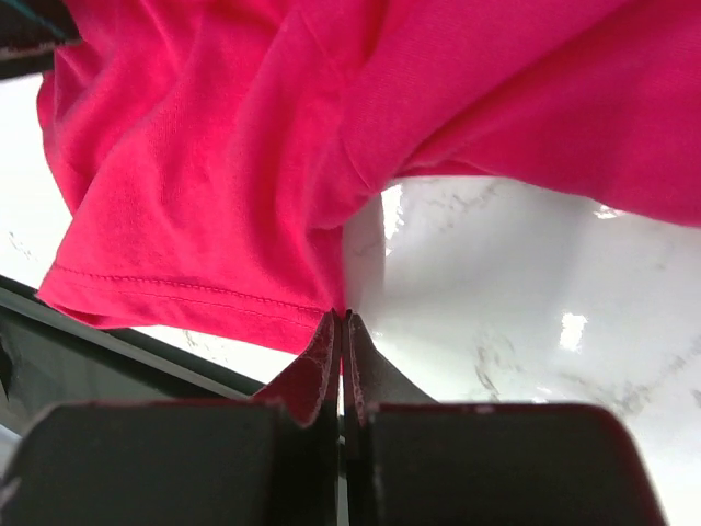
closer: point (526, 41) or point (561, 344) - Point (526, 41).
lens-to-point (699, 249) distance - 11 centimeters.
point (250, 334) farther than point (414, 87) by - 6 centimeters.
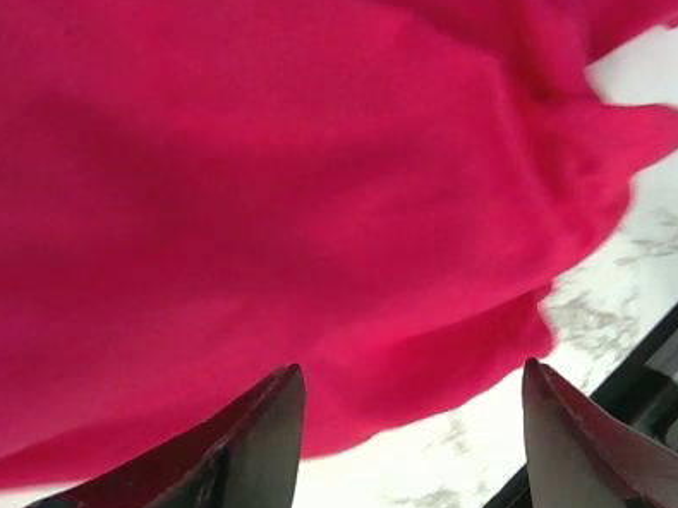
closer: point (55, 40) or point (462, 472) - Point (55, 40).
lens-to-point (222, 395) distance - 22 centimeters.
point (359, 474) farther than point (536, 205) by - 6 centimeters.
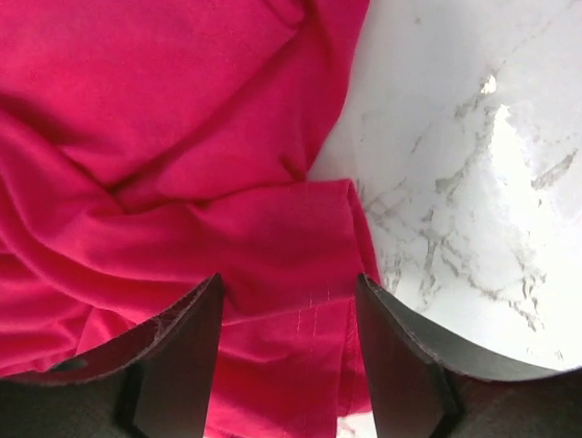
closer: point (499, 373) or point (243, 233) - Point (499, 373).
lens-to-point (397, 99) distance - 13 centimeters.
